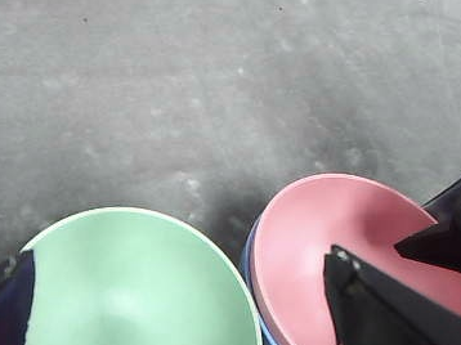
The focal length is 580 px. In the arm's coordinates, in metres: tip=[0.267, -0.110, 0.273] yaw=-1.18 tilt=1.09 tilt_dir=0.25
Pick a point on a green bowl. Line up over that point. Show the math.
Green bowl: pixel (134, 334)
Where the gripper would land: below the image
Offset right in the image: about 0.034 m
Offset up in the image: about 0.089 m
Image right, in the arm's axes = (cos(yaw), sin(yaw)) = (cos(-1.18), sin(-1.18)) = (0.381, -0.925)
Image up, in the arm's axes = (-sin(yaw), cos(yaw)) = (0.925, 0.381)
Move = offset right * image right + offset up * image up = 0.034 * (0.381, -0.925) + 0.089 * (0.925, 0.381) = (0.095, 0.002) m
Goal = tip + move = (0.267, -0.110) + (0.095, 0.002) = (0.362, -0.108) m
Distance to move = sqrt(0.095^2 + 0.002^2) = 0.095 m
Lined up to begin with (within 0.02 m)? 0.095 >= 0.02, so no
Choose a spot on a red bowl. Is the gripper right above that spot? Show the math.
Red bowl: pixel (307, 238)
Where the gripper would land: below the image
Offset right in the image: about 0.154 m
Offset up in the image: about 0.163 m
Image right, in the arm's axes = (cos(yaw), sin(yaw)) = (cos(-1.18), sin(-1.18)) = (0.381, -0.925)
Image up, in the arm's axes = (-sin(yaw), cos(yaw)) = (0.925, 0.381)
Move = offset right * image right + offset up * image up = 0.154 * (0.381, -0.925) + 0.163 * (0.925, 0.381) = (0.209, -0.080) m
Goal = tip + move = (0.267, -0.110) + (0.209, -0.080) = (0.476, -0.190) m
Distance to move = sqrt(0.209^2 + (-0.080)^2) = 0.224 m
Lined up (within 0.02 m)? 0.224 >= 0.02, so no
